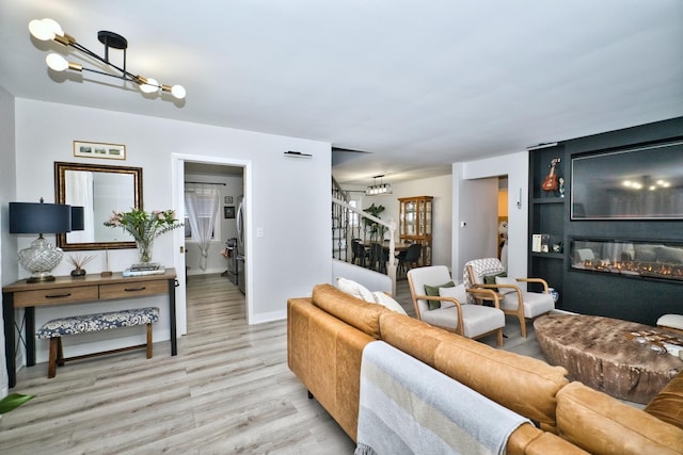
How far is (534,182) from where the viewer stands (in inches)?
193

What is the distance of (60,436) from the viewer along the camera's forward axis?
1.90 meters

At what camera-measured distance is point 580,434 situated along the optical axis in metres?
0.86

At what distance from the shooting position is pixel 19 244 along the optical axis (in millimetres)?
2828

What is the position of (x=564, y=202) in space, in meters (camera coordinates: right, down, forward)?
(3.33, -0.37, 4.50)

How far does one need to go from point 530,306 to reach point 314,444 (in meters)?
2.93

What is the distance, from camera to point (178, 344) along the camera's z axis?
329 cm

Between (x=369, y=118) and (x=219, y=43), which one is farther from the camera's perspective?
(x=369, y=118)

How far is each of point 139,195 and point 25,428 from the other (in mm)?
2129

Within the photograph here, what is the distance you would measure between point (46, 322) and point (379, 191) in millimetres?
6471

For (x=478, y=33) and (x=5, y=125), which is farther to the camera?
(x=5, y=125)

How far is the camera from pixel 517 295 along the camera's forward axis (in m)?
3.68

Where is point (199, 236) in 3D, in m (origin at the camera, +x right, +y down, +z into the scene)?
(-3.42, 0.21, 7.21)

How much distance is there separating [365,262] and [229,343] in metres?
3.95

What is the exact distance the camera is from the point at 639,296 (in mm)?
3717

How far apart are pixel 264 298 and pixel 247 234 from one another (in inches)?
35.1

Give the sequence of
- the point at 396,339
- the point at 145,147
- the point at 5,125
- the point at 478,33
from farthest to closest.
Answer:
the point at 145,147 > the point at 5,125 > the point at 478,33 > the point at 396,339

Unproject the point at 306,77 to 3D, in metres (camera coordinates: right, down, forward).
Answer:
(-0.28, -1.19, 2.38)

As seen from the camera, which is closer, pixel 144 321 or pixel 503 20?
pixel 503 20

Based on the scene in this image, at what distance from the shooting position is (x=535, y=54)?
2045mm

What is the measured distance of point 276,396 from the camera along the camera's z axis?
230 centimetres

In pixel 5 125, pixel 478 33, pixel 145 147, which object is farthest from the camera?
pixel 145 147

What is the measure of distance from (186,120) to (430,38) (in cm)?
284
